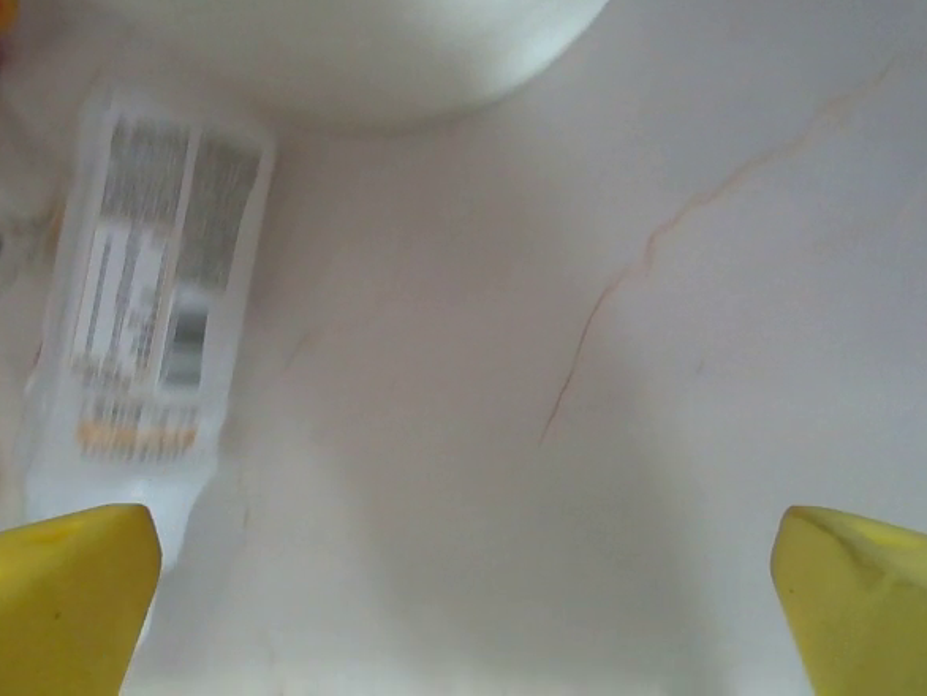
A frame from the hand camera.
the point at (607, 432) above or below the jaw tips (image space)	above
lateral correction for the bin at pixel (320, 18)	left
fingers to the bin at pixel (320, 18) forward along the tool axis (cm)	12.2
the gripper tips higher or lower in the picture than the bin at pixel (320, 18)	lower
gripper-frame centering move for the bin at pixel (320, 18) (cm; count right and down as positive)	-4.1, -6.9
